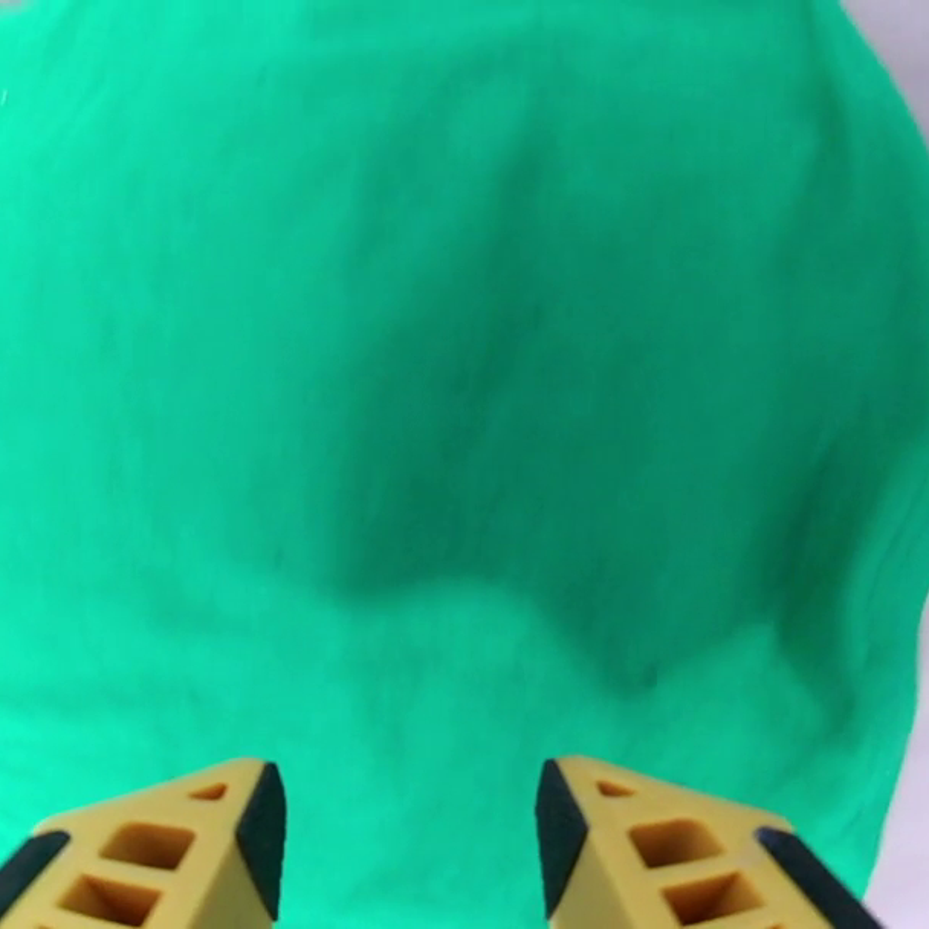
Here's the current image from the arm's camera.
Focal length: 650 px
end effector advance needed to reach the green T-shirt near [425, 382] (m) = 0.06
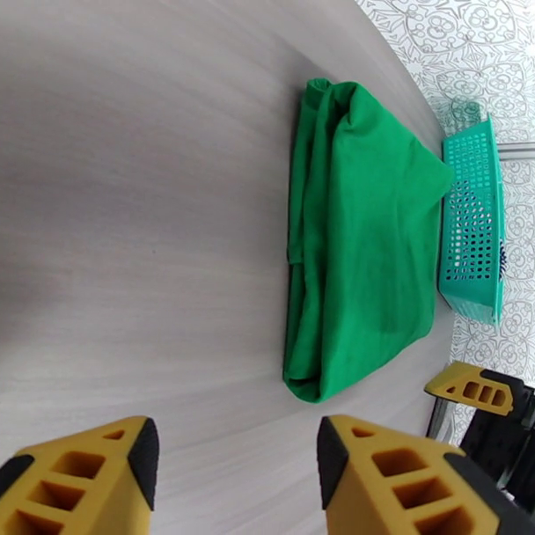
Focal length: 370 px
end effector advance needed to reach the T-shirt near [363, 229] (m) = 0.18
